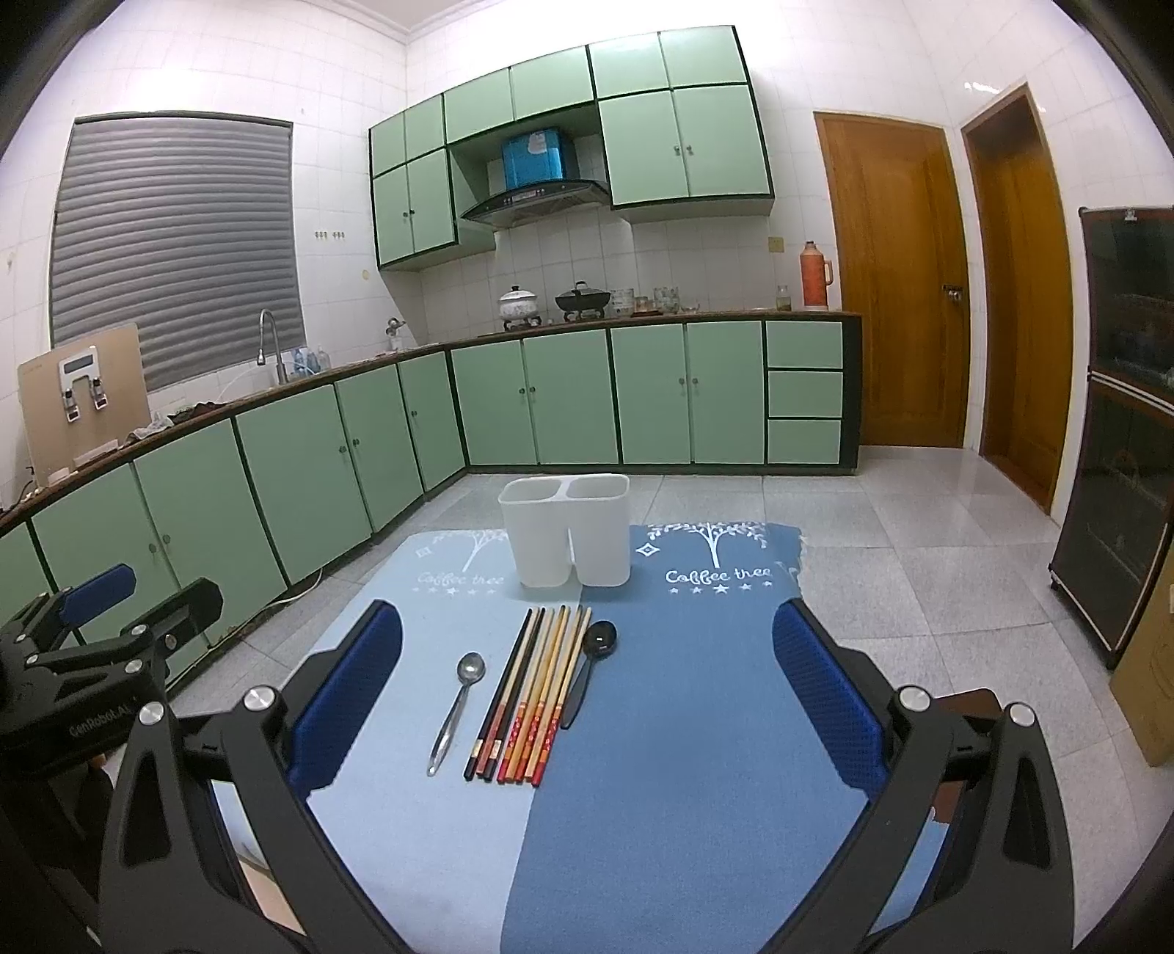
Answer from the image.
> Is the breadth of the white twin-cup holder smaller than 30 centimeters?
yes
> What's nearer the camera in this picture, the metal spoon @ [470, 667] or the white twin-cup holder?
metal spoon
> Could you work out the distance between the metal spoon @ [470, 667] and the black spoon @ [601, 634]? Answer in centimeters. Round it. Digits only.
14
> Estimate the distance between the camera and the black spoon @ [601, 634]. Answer in centimeters. Round it. Digits only.
44
